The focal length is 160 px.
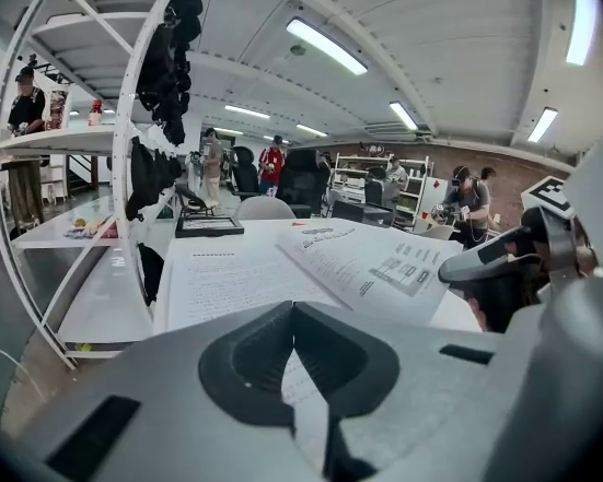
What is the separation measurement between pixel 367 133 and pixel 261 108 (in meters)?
3.068

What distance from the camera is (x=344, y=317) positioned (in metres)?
0.081

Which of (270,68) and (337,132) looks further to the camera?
(337,132)

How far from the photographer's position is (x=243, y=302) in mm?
170

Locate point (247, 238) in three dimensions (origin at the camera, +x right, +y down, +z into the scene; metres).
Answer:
(-0.113, -0.004, 0.337)

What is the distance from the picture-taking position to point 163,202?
3.115ft

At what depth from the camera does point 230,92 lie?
265.6 centimetres

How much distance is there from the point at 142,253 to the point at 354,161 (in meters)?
5.041

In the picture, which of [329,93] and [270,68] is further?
[329,93]

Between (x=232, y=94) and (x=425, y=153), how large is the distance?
5.028m

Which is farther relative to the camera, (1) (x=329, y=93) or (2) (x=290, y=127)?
(2) (x=290, y=127)

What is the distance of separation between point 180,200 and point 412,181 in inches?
186.92

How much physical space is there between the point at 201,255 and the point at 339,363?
9.25 inches

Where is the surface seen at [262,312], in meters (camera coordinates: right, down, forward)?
(-0.021, 0.040, 0.087)

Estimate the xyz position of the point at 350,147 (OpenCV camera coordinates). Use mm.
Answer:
(1519, -2783, 4383)

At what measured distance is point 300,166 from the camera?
120.6 centimetres

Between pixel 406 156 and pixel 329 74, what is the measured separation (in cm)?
292.8

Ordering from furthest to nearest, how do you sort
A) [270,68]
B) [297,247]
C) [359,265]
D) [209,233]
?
[270,68] → [209,233] → [297,247] → [359,265]

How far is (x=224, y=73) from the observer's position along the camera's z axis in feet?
6.361

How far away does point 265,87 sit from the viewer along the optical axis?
2.521 metres

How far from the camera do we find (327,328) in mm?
77

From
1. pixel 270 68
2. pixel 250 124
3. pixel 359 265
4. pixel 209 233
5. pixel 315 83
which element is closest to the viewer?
pixel 359 265

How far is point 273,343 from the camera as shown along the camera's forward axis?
0.276ft
